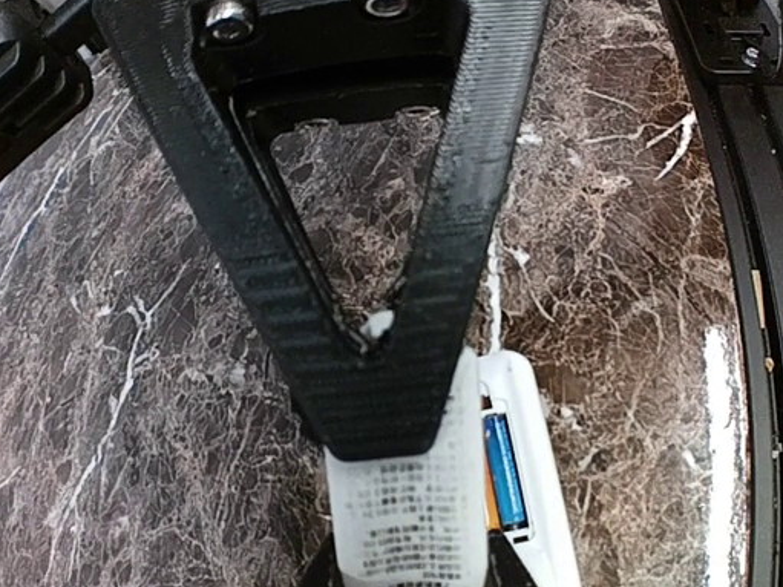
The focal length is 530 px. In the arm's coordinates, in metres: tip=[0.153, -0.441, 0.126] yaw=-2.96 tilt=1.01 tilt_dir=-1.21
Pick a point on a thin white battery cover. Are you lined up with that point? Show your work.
Thin white battery cover: pixel (409, 518)
Going straight down, the gripper lands at: (416, 553)
Error right in the picture ≈ 0.006 m
Error up in the picture ≈ 0.005 m
Picture right, in the arm's axes = (cos(yaw), sin(yaw)) = (cos(-2.96), sin(-2.96)) = (-0.984, -0.181)
Picture up, in the arm's axes = (-sin(yaw), cos(yaw)) = (0.181, -0.984)
Move = error right * picture right + error up * picture up = 0.006 * (-0.984, -0.181) + 0.005 * (0.181, -0.984) = (-0.005, -0.006) m
Goal = tip + move = (0.153, -0.441) + (-0.005, -0.006) = (0.148, -0.447) m
Length of the move = sqrt((-0.005)^2 + (-0.006)^2) = 0.008 m
Lined up (within 0.02 m)? 0.008 < 0.02, so yes
